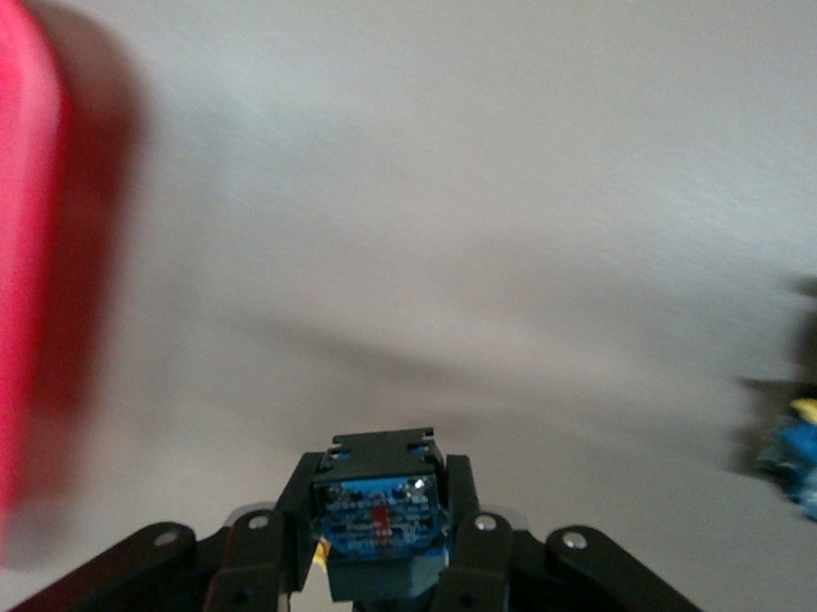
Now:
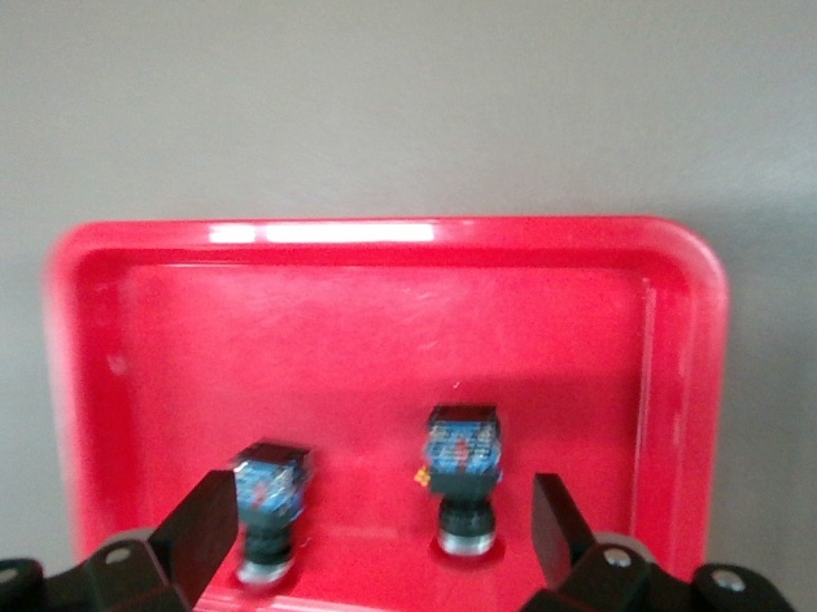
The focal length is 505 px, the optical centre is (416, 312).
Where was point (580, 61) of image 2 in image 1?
out of view
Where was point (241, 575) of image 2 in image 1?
out of view
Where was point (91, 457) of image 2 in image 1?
out of view
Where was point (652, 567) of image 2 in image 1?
on the gripper
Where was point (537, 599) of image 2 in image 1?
on the gripper
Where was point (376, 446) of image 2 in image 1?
out of view
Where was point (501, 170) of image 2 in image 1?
out of view
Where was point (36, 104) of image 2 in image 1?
out of view
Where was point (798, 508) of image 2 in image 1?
[185, 402]
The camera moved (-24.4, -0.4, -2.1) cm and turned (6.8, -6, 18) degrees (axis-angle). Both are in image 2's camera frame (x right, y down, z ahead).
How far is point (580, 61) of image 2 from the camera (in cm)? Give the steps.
Same point in image 1: out of view, so can't triangulate
Estimated depth ≈ 23.0 cm
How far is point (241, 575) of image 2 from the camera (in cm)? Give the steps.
Same point in image 1: out of view, so can't triangulate
Estimated depth ≈ 26.8 cm
